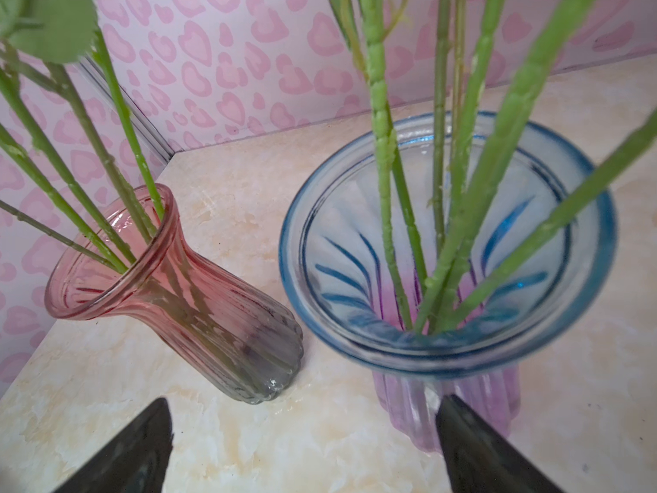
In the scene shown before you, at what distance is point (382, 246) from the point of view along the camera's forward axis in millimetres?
149

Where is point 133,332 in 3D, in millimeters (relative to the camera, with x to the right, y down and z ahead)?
(-312, 128, 436)

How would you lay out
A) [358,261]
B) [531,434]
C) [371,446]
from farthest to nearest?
1. [371,446]
2. [531,434]
3. [358,261]

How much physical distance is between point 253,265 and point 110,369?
262mm

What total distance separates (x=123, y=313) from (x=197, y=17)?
1.855ft

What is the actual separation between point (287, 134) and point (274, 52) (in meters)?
0.14

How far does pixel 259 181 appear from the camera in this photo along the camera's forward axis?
545 millimetres

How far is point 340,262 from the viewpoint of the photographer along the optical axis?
0.13 meters

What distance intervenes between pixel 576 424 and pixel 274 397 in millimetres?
249

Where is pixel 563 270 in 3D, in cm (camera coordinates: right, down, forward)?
(6.1, 0.6, 8.2)

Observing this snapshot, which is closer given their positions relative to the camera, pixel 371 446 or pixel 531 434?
pixel 531 434

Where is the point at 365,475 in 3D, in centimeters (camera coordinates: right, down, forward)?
(3.0, 18.0, 24.7)

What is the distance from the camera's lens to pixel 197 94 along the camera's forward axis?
0.65 meters

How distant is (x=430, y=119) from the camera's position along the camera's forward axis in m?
0.12

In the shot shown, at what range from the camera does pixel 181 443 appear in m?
0.31

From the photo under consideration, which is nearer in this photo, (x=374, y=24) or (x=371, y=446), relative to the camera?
(x=374, y=24)

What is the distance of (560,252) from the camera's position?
0.283 feet

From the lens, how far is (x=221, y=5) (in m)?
0.49

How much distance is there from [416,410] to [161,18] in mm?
718

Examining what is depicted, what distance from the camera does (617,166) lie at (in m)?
0.07

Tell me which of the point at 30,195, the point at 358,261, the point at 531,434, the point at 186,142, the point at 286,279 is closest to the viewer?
the point at 286,279

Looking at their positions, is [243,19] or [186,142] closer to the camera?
[243,19]

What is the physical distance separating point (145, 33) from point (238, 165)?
1.010 feet
